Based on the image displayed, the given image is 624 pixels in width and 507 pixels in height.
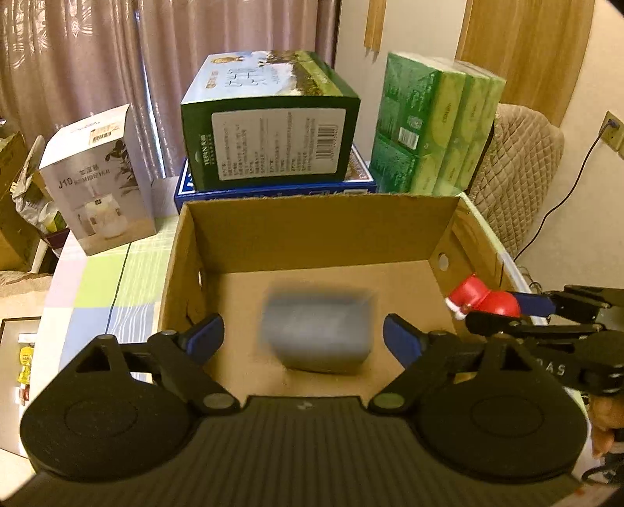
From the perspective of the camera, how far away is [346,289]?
38.4 cm

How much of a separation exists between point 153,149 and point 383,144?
126.7cm

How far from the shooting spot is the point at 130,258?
1.286 feet

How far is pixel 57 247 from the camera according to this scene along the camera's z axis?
0.742 metres

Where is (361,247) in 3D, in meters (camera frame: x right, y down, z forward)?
(0.075, 0.000, 0.380)

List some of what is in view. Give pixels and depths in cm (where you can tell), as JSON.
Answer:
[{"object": "red toy", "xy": [477, 298], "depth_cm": 20.3}, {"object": "cardboard box", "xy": [320, 222], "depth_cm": 33.4}, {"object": "blurred dark box", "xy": [318, 330]}]

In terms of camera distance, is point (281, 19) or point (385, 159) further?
point (281, 19)

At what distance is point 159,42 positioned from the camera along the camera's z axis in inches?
34.98

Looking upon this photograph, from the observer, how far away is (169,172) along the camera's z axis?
1407 mm

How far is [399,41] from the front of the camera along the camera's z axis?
1.976ft

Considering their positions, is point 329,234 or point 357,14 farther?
point 357,14

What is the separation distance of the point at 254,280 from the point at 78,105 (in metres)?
1.384

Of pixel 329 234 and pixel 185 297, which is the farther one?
pixel 329 234

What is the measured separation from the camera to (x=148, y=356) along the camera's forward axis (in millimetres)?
80

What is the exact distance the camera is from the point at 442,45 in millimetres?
461

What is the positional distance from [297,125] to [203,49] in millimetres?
1065

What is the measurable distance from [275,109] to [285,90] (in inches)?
1.04

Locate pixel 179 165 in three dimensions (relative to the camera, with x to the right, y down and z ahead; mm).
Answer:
(-659, -435, 1396)
